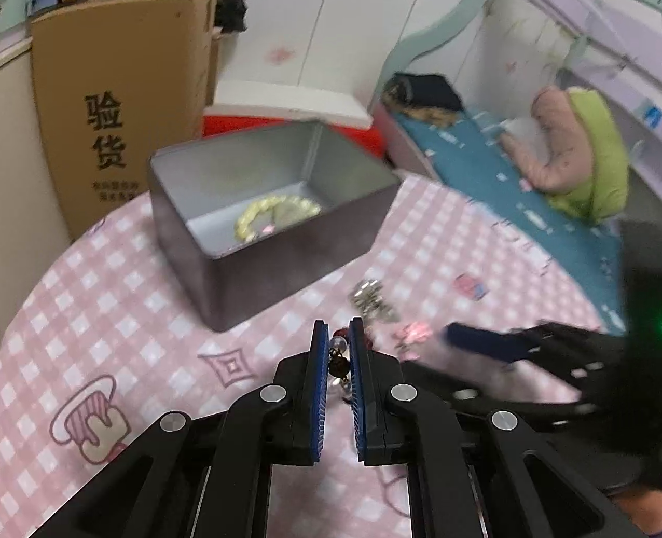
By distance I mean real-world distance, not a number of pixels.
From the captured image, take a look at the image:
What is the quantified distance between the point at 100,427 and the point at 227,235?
0.16 m

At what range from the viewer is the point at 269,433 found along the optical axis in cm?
7.2

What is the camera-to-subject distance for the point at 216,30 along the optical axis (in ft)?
2.65

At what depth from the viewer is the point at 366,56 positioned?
4.105 feet

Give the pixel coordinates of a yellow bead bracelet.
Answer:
(274, 216)

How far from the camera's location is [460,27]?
113.9 centimetres

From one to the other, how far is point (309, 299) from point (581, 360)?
0.573 feet

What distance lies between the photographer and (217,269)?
5.31 inches

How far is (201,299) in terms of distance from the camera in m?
0.16

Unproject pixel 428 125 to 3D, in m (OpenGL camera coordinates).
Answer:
(0.427, 0.627, -1.267)

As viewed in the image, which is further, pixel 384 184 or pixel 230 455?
pixel 384 184

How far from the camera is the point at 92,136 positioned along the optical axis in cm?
59.7

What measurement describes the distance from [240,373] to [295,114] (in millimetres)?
1156

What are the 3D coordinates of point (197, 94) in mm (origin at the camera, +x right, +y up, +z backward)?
(-354, 454, -699)

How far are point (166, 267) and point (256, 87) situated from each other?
1278mm

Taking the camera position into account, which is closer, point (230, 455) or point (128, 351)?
point (230, 455)

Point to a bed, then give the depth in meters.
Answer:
[520,184], 1.183 meters

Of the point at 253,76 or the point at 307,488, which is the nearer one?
the point at 307,488

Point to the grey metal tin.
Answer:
(217,268)

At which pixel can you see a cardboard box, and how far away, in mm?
(118, 97), 547 mm

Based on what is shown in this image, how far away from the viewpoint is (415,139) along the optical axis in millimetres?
1147
